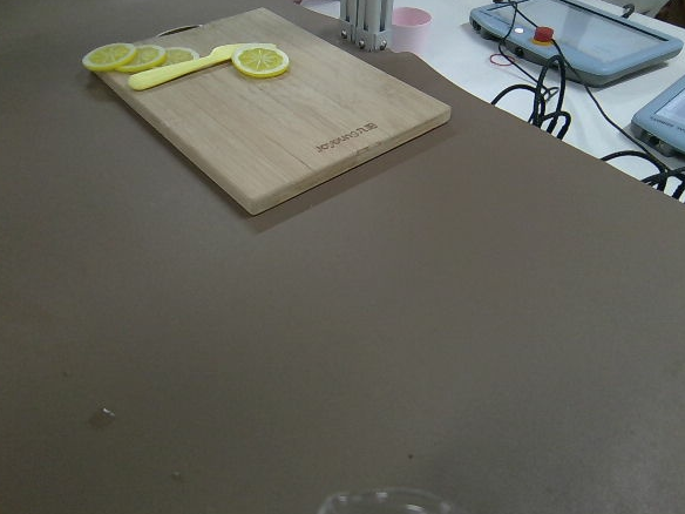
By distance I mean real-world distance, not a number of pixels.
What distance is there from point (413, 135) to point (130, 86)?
285 mm

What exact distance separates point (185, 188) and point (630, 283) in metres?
0.359

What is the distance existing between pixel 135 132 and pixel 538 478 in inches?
17.81

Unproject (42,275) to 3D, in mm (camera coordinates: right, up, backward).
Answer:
(-214, -13, -387)

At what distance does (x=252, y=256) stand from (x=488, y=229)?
0.188m

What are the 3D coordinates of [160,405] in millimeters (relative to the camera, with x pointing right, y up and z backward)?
(-107, -87, -317)

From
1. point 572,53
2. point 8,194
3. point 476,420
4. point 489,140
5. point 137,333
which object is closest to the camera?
point 476,420

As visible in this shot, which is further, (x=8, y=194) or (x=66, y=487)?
(x=8, y=194)

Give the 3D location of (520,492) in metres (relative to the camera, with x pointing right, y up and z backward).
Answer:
(0.094, -0.124, -0.287)

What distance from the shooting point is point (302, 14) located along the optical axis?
0.733 m

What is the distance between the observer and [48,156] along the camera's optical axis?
49.0 centimetres

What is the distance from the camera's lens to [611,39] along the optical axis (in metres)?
0.895

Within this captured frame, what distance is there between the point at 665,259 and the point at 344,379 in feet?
0.889

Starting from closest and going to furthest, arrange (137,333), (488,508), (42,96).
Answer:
(488,508) < (137,333) < (42,96)

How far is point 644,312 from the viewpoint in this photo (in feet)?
1.241

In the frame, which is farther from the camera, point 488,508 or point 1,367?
point 1,367

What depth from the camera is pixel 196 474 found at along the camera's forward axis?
0.288 meters

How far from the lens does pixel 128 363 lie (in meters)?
0.337

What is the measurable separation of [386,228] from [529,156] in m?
0.175

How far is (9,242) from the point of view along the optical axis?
0.410m

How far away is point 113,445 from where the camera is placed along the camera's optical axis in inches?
11.75

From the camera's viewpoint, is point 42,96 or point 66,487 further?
point 42,96

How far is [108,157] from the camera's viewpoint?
1.615 feet
